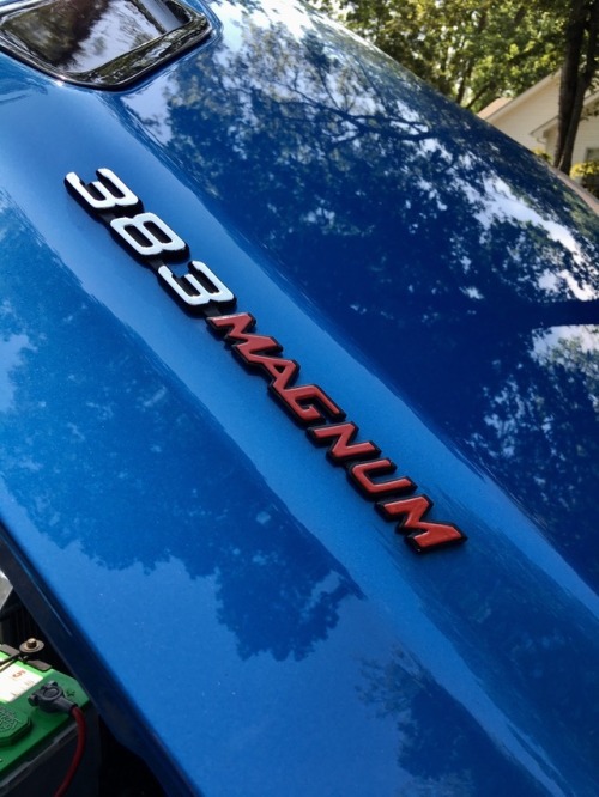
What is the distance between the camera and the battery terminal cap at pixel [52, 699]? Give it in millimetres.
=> Around 1081 mm
